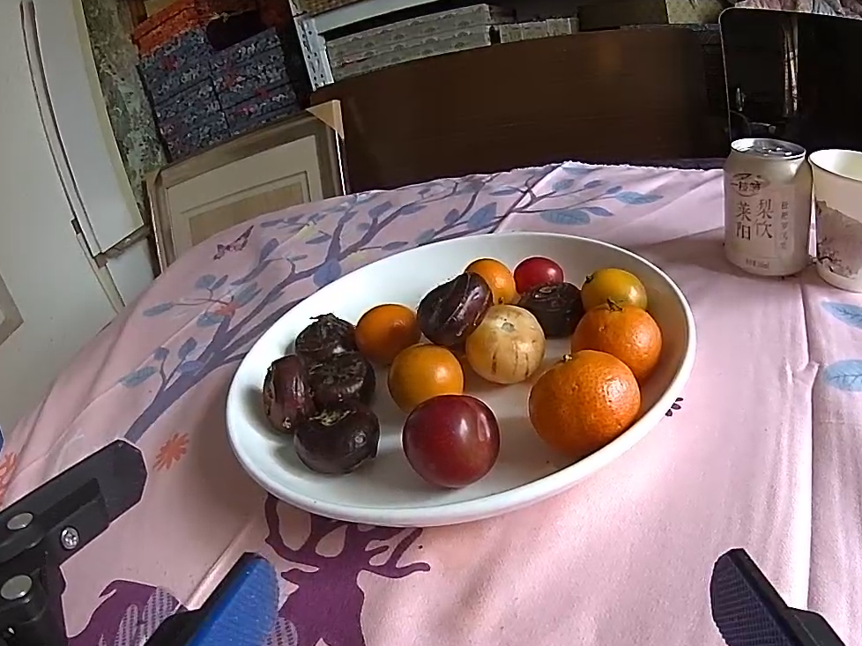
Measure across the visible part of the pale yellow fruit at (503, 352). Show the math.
Actual span ≈ 4.2 cm
Opposite edges: (483, 379), (534, 315)
Span in pixels = √((534 − 483)² + (379 − 315)²) = 82 px
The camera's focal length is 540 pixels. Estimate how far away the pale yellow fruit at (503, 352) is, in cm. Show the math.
Depth = focal length × actual span ÷ span in pixels = 540 × 4.2 ÷ 82 = 27.7 cm
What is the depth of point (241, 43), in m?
1.094
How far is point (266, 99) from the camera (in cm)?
119.1
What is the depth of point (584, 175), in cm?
54.7
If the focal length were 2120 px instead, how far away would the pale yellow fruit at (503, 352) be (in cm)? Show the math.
Depth = focal length × actual span ÷ span in pixels = 2120 × 4.2 ÷ 82 = 108.6 cm
